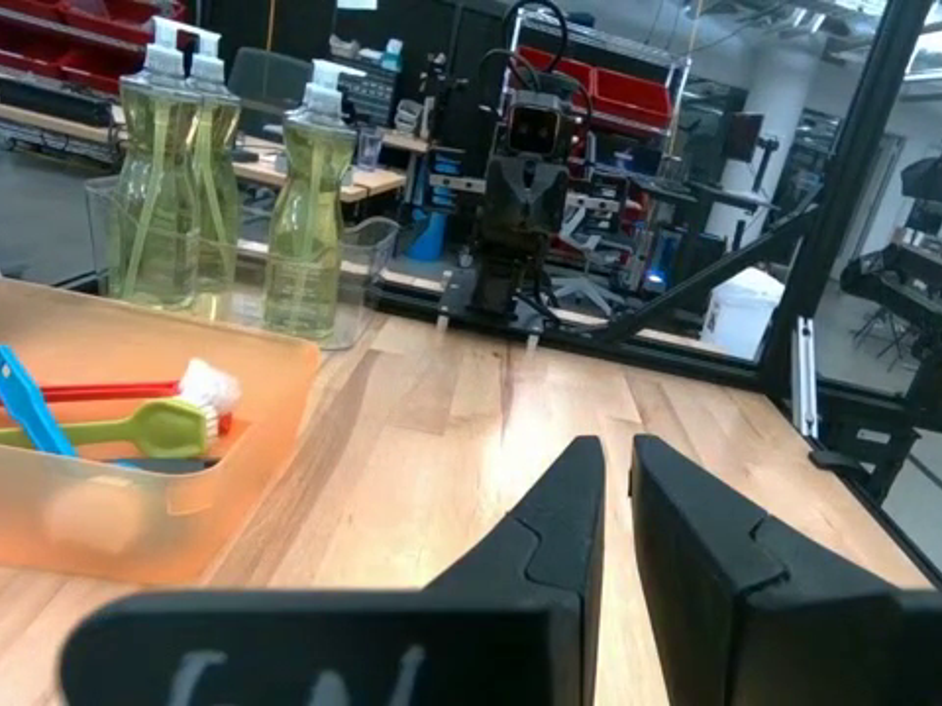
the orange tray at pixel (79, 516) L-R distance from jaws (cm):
22.7 to the left
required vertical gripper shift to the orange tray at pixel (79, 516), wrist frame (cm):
10.7 down
